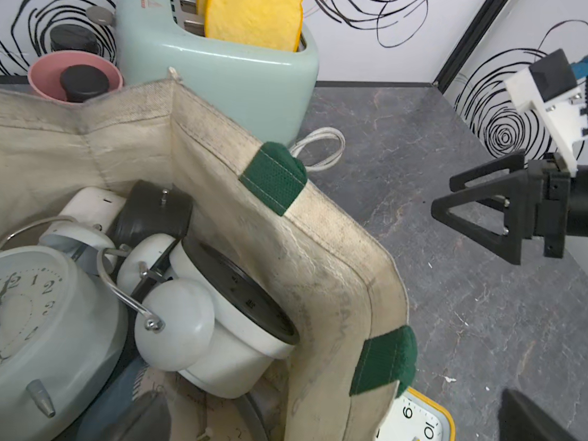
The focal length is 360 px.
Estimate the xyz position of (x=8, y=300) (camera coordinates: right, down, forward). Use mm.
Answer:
(-173, 45, 244)

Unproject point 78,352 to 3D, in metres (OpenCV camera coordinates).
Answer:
(-0.125, 0.072, 0.230)

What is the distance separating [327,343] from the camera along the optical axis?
25.7 cm

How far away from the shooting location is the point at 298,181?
249 mm

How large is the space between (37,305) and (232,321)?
0.12m

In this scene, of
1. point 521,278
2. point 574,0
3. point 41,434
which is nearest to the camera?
point 41,434

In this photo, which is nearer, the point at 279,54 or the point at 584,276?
the point at 279,54

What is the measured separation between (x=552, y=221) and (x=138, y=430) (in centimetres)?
28.6

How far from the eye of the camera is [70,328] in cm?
23.2

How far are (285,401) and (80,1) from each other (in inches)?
20.58

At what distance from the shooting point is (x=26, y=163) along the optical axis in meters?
0.28

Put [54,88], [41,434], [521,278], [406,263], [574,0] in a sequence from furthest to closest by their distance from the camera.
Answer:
[574,0] > [521,278] > [406,263] > [54,88] > [41,434]

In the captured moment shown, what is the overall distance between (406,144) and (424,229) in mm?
190

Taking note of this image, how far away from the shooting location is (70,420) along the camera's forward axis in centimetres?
22.4

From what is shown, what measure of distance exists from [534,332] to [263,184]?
1.606ft

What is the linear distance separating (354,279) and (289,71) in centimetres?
26.4

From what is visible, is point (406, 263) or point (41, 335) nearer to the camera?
point (41, 335)

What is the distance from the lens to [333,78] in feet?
2.42

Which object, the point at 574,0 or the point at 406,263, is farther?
the point at 574,0

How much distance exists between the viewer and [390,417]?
360 millimetres

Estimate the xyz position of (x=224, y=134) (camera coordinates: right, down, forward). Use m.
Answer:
(-0.045, -0.055, 0.248)

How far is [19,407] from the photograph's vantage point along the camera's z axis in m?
0.21

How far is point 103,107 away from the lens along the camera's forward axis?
25.3 centimetres
